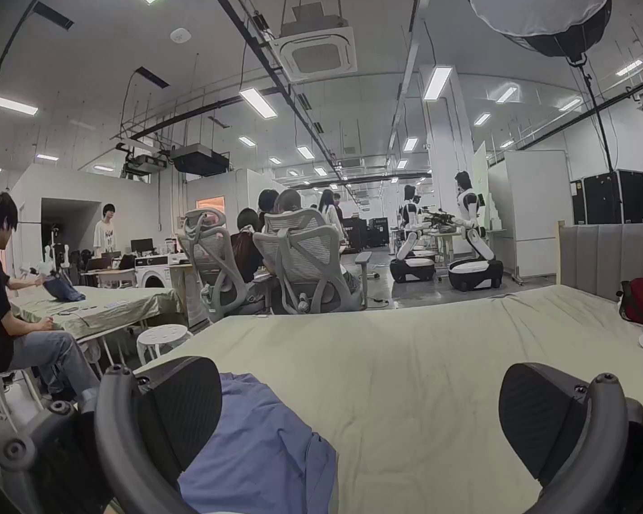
how far is it pixel (225, 370) to pixel (449, 235)
(Unit: feet) No need to be exact. 12
If I drew a straight line from pixel (177, 107) to pixel (351, 412), how long would it be? (Unit: feet) No need to be exact. 26
Estimate how far from the lens pixel (485, 221) is. (Unit: feet) No need to be exact. 10
what is distance of pixel (177, 107) to the camera
(Unit: feet) No need to be exact. 19
Quick one: depth of pixel (351, 412)? (Unit: feet) No need to be exact. 2
